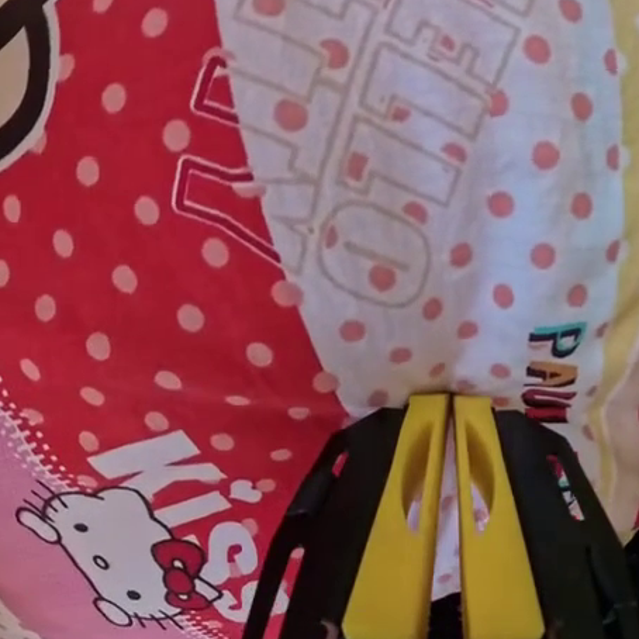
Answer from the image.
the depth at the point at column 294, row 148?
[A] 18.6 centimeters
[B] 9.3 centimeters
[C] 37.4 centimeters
B
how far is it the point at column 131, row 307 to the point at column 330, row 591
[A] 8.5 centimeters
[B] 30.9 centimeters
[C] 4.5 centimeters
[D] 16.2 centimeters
A
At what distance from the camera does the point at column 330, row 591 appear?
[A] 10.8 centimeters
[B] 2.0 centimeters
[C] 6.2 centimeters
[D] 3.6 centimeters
C
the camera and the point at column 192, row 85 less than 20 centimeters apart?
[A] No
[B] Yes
B
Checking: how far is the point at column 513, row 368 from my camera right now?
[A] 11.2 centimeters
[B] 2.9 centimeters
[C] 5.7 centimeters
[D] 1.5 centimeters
A
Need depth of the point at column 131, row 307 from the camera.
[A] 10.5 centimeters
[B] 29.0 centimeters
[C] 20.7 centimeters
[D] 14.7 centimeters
A
